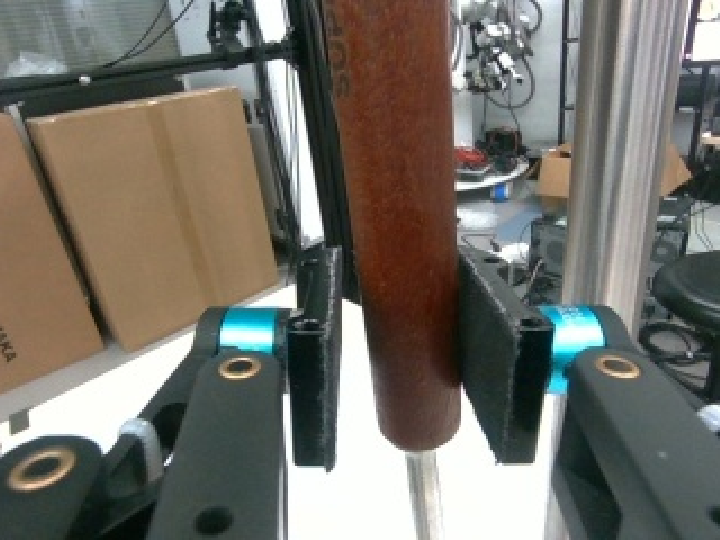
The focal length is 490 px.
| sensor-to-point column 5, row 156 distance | 1.60 m |
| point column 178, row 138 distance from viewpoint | 1.88 m |
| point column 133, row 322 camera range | 1.92 m |
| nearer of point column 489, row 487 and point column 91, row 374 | Point column 489, row 487 |
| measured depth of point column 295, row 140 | 1.59 m |
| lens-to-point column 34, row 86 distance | 1.01 m |
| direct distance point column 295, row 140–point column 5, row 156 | 0.98 m |
